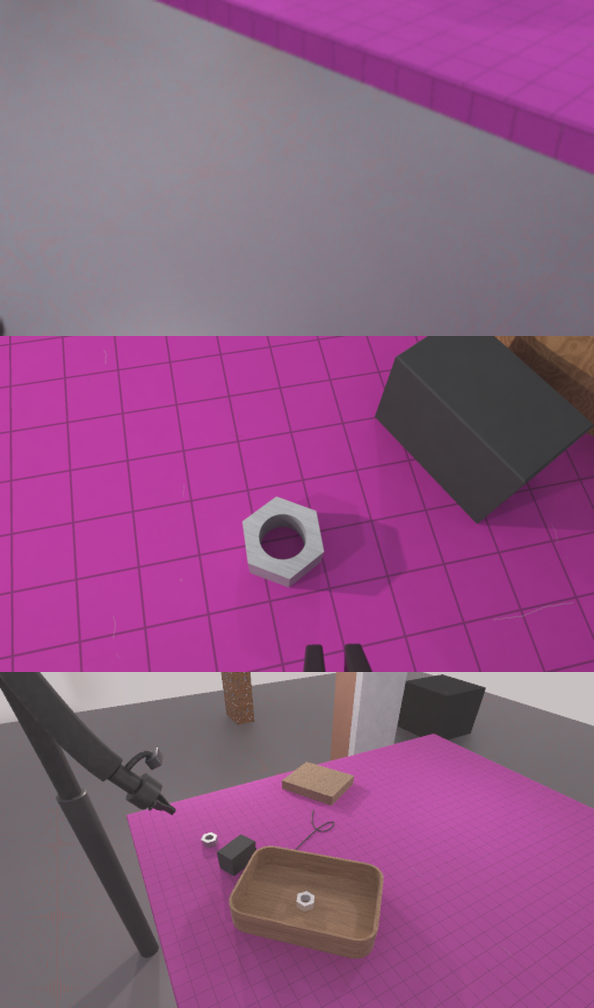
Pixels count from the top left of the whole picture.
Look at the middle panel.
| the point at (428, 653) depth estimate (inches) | 9.7 |
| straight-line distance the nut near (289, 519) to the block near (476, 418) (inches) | 4.2 |
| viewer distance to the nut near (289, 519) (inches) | 10.1 |
